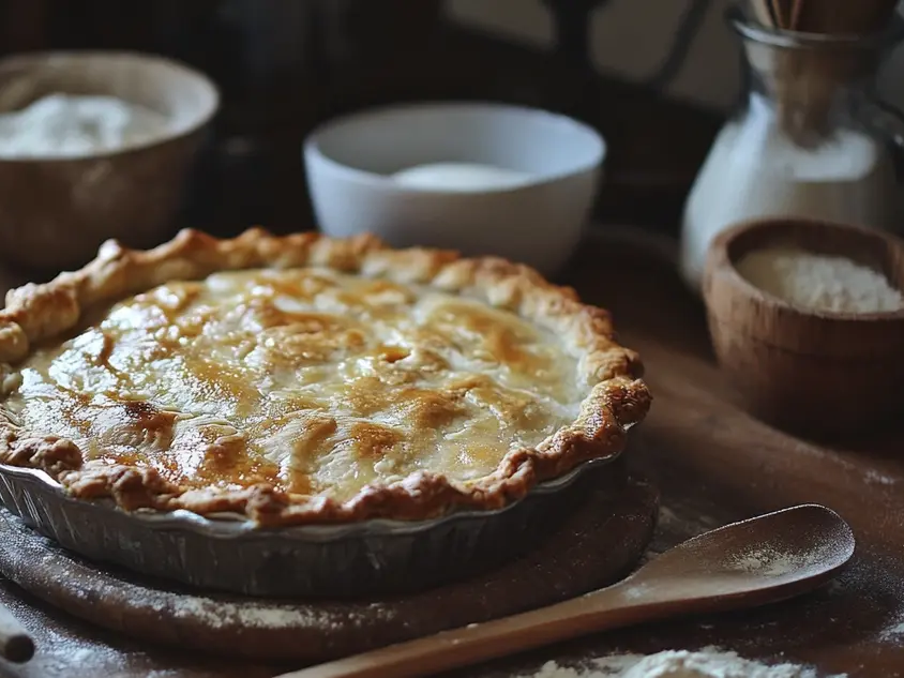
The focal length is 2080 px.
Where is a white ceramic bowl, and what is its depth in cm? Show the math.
Position in the image: (456, 213)
Edge pixels: (306, 169), (598, 187)
Apparent size = √((598 − 306)² + (187 − 169)²) = 293 px
Real size ≈ 12.7 cm
Depth = focal length × real size ÷ apparent size = 2080 × 12.7 ÷ 293 = 90.2 cm
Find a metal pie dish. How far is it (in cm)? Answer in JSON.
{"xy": [290, 544], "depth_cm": 68.1}
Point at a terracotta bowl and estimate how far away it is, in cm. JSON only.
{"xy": [68, 187], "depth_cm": 90.1}
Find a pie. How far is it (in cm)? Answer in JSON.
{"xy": [292, 378], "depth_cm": 77.1}
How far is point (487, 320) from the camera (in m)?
0.813
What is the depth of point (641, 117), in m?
1.035
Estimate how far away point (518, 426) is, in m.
0.741
